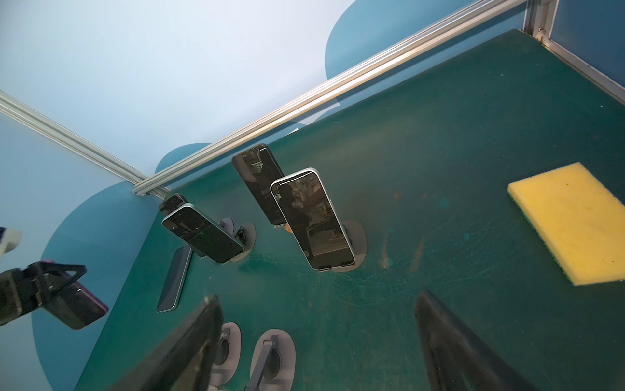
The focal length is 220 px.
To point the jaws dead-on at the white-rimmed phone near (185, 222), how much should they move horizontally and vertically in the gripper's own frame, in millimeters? Left by 227 mm / down by 153 mm
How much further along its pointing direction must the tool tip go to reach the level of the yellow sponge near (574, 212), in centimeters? 13.2 cm
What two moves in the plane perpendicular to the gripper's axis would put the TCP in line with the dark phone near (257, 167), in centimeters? Left by 9.0 cm / down by 5.9 cm
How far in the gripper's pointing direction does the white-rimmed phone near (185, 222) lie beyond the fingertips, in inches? 10.2 in
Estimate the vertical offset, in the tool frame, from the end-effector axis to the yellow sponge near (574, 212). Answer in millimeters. Down by 51 mm
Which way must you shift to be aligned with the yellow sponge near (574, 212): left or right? Right
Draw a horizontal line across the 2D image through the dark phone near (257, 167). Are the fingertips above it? No
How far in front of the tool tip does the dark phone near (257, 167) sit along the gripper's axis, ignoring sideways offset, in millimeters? 270 mm
